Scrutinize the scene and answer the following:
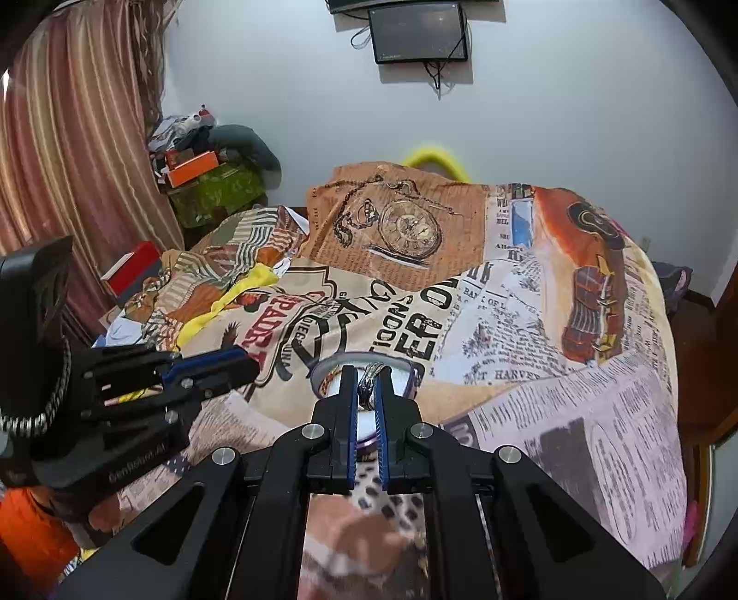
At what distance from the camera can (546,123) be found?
32.99 inches

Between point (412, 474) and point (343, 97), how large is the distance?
1.493m

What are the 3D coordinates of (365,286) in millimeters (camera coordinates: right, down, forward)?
(10, -33, 496)

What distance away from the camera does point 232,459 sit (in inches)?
2.50

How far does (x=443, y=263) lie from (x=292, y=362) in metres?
0.337

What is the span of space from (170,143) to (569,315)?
1966 millimetres

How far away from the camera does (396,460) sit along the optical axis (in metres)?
0.071

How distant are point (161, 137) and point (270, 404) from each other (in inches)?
75.29

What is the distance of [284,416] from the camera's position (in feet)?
0.920

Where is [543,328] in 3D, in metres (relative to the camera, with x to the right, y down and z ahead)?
(0.239, 0.030, 0.314)

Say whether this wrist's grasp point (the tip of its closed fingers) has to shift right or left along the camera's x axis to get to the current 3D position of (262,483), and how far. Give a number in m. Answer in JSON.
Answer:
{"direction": "left", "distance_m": 0.025}

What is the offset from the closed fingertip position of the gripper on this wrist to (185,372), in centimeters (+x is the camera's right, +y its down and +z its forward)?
(-10.0, 0.2, 0.8)

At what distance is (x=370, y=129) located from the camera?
1.198 m

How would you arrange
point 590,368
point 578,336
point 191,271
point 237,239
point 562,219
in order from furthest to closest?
point 237,239, point 191,271, point 562,219, point 578,336, point 590,368

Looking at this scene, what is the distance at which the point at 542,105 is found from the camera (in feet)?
2.589

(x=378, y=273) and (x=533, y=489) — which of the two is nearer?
(x=533, y=489)

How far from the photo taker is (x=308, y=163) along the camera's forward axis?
145.5 cm

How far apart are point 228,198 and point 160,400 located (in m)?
1.567

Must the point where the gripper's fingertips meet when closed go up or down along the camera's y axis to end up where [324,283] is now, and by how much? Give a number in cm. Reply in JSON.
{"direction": "up", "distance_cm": 7.8}

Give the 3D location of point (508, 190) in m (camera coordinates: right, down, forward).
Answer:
(0.391, -0.299, 0.629)

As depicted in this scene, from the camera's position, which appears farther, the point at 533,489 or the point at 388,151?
the point at 388,151

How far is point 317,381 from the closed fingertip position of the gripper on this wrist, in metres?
0.159

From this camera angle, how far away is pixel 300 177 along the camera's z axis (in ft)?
5.051

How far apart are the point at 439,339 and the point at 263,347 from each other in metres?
0.212

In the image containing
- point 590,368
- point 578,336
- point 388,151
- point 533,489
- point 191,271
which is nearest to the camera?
point 533,489

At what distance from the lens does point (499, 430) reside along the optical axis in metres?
0.194

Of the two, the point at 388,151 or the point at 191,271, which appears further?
the point at 388,151
